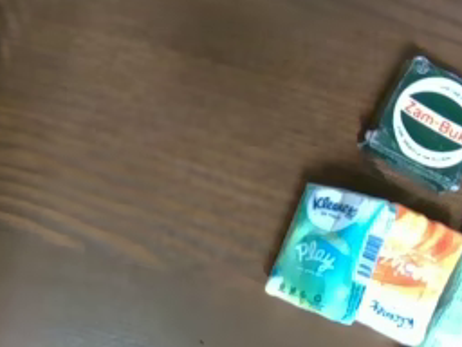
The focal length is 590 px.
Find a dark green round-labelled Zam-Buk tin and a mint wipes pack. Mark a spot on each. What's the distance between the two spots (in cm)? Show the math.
Dark green round-labelled Zam-Buk tin: at (439, 112), depth ≈ 36.0 cm
Mint wipes pack: at (340, 225), depth ≈ 34.2 cm
Offset across the image ≈ 9.7 cm
Depth offset = 36.0 − 34.2 = 1.8 cm
Distance = √(offset across the image² + depth offset²) = √(9.7² + 1.8²) = 9.9 cm
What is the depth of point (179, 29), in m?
0.388
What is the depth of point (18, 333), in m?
0.382
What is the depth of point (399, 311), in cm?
34.9
